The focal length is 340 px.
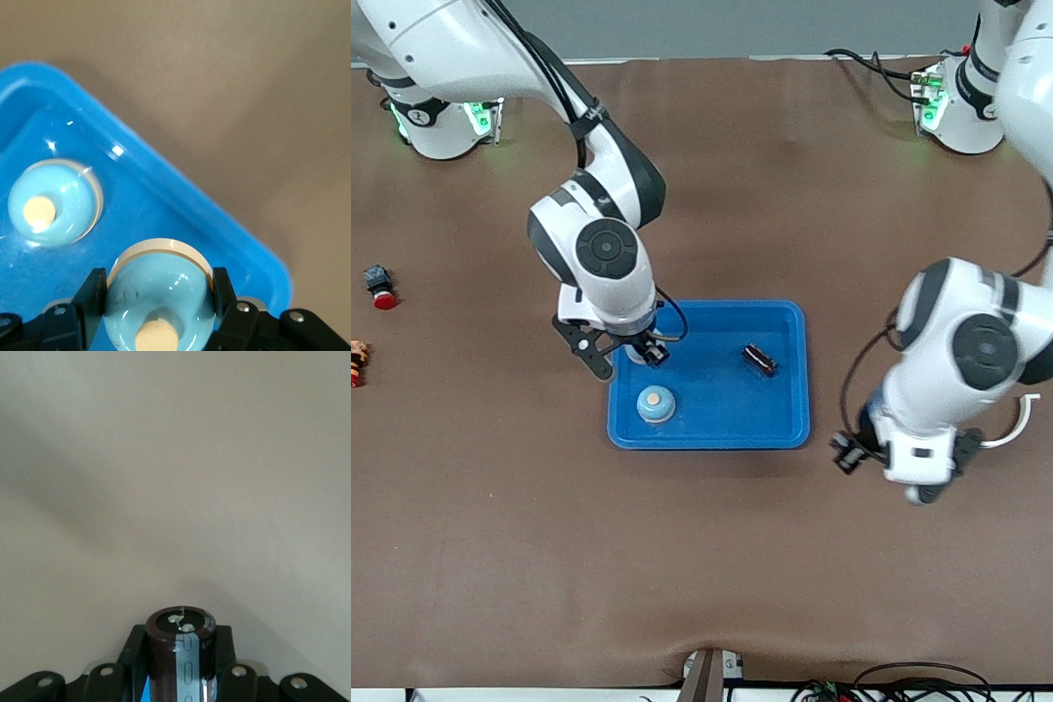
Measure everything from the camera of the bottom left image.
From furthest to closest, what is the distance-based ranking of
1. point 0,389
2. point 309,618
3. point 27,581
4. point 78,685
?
1. point 309,618
2. point 27,581
3. point 0,389
4. point 78,685

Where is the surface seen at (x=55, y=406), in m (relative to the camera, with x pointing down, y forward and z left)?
(-0.095, 0.278, 0.095)

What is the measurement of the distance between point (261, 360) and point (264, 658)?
0.278 m

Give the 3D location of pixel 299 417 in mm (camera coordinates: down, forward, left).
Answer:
(-96, 293, -110)

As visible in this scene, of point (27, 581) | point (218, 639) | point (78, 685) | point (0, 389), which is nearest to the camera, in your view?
point (78, 685)

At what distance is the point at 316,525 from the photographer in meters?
0.313

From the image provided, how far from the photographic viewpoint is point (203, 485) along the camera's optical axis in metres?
0.298

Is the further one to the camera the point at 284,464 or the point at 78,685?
the point at 284,464

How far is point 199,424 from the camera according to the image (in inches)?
11.34

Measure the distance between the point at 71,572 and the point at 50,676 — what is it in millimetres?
196

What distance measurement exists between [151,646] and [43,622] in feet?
0.677

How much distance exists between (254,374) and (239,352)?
0.022 metres

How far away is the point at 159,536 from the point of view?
30.4cm

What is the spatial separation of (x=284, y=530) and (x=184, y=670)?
0.684 ft

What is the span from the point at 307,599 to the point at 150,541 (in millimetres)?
164

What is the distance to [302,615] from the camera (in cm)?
32.9

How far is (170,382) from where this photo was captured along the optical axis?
11.03 inches

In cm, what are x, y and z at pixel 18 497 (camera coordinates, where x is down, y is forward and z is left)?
(-2.4, 29.0, 12.8)

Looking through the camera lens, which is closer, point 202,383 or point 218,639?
point 218,639

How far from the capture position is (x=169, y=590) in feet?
1.031

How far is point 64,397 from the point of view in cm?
27.8

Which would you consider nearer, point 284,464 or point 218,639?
point 218,639

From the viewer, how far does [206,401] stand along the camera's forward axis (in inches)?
11.22
